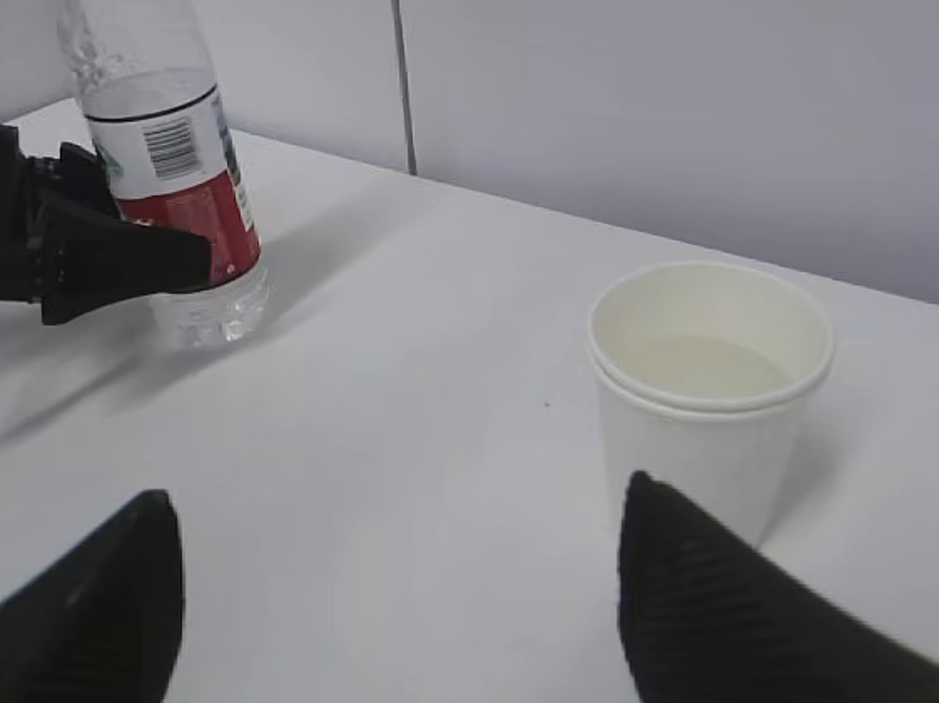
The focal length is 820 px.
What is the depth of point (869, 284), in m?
0.44
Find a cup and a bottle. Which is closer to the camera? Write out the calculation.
Cup: at (710, 354), depth ≈ 27.8 cm
Bottle: at (134, 50), depth ≈ 34.8 cm
Depths: 27.8 < 34.8
Closer: cup
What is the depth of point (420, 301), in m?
0.45
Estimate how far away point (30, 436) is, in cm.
39.7
